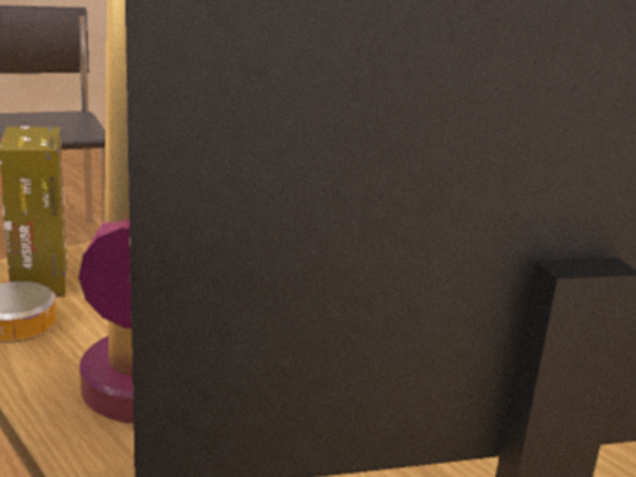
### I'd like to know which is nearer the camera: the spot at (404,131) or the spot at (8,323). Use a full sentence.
Of the spot at (404,131) and the spot at (8,323), the camera is closer to the spot at (404,131).

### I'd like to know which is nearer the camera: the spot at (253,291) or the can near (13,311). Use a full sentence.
Of the spot at (253,291) and the can near (13,311), the camera is closer to the spot at (253,291).

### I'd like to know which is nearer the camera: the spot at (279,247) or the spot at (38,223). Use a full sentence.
Of the spot at (279,247) and the spot at (38,223), the camera is closer to the spot at (279,247).

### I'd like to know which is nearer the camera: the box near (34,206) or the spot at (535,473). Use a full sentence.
Of the box near (34,206) and the spot at (535,473), the camera is closer to the spot at (535,473).

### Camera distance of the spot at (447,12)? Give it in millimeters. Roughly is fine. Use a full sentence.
The depth of the spot at (447,12) is 383 millimeters.

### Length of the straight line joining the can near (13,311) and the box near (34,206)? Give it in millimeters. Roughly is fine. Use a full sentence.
The distance from the can near (13,311) to the box near (34,206) is 129 millimeters.

